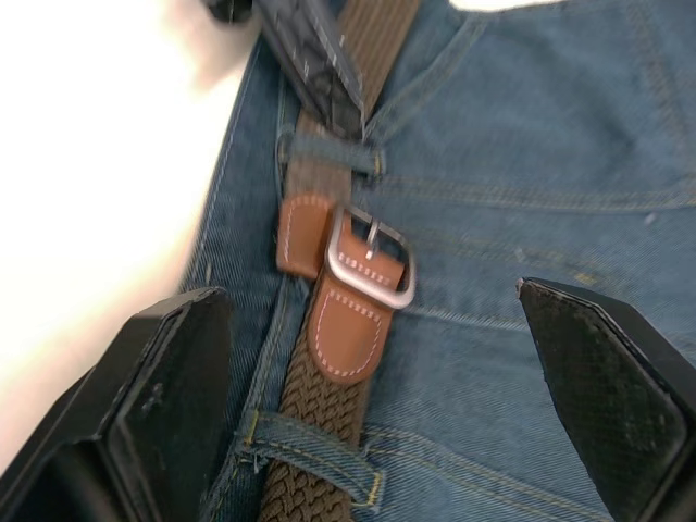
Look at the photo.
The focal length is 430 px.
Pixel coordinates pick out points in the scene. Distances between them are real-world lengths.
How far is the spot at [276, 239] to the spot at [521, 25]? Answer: Measured point to point, the spot at [276, 239] and the spot at [521, 25] are 21.4 cm apart.
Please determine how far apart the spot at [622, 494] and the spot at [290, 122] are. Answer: The straight-line distance between the spot at [622, 494] and the spot at [290, 122] is 17.9 cm.
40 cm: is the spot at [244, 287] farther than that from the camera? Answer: no
